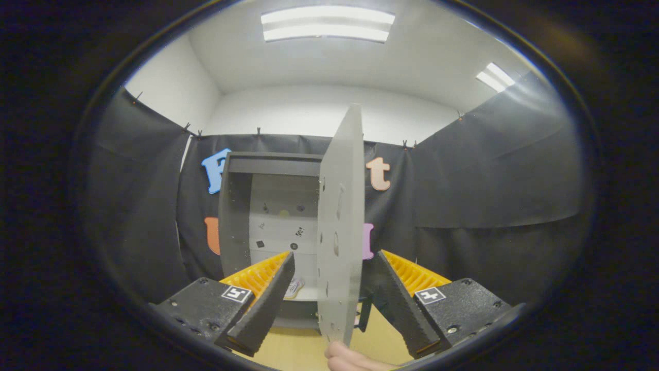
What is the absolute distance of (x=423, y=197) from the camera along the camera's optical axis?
1.147 m

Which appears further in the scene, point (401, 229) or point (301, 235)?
point (401, 229)

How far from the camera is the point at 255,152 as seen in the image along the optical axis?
0.535 metres

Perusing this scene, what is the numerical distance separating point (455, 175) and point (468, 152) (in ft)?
0.627

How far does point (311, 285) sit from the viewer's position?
709mm

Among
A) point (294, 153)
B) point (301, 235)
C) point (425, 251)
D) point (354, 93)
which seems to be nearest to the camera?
point (294, 153)

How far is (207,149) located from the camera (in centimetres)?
101.0

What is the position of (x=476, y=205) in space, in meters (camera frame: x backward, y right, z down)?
(-0.675, 0.777, 0.082)

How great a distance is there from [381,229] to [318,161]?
834mm

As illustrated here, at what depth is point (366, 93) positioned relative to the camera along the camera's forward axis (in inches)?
64.18

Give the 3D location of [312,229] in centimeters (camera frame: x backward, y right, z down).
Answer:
(-79.4, -10.6, 20.4)

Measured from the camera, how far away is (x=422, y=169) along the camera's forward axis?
3.825 feet

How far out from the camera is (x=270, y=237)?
2.462 ft

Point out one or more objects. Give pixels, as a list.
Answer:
- square black-and-white marker (236, 293)

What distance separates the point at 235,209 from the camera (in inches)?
22.95

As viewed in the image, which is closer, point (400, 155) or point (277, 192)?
point (277, 192)

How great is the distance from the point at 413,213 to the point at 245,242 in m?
1.176

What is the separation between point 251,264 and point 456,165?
1.321 m
